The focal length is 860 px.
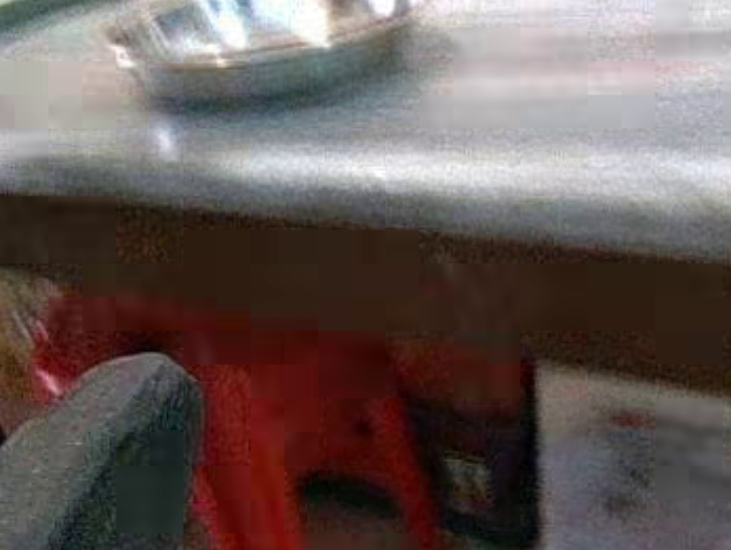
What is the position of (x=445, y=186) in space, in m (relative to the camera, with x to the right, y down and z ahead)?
(0.028, -0.030, 0.295)

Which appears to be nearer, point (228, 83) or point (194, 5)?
point (228, 83)

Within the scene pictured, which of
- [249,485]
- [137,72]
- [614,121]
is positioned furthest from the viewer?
[249,485]

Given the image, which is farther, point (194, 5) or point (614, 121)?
point (194, 5)

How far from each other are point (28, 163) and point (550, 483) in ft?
1.879

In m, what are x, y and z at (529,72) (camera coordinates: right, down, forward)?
(0.074, -0.090, 0.389)

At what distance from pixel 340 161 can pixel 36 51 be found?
32.2cm

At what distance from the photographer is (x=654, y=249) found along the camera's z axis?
261mm

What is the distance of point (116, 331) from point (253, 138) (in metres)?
0.418

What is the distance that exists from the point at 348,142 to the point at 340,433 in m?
0.443

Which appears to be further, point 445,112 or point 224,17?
point 224,17

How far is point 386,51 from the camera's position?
383 millimetres

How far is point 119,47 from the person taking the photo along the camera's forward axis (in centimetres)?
40.5

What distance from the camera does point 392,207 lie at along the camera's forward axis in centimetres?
30.1

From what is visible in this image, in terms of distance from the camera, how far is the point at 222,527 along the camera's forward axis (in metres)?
0.680

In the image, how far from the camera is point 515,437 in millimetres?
934

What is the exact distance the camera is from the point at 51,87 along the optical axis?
18.85 inches

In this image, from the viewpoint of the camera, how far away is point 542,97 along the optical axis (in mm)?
360

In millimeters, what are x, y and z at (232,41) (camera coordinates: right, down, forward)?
(-68, -119, 452)

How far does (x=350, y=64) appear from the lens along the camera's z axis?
0.369m

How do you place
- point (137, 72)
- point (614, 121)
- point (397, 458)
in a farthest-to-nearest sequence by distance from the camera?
point (397, 458)
point (137, 72)
point (614, 121)

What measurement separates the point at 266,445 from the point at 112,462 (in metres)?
0.605

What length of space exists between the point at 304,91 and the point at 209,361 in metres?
0.346
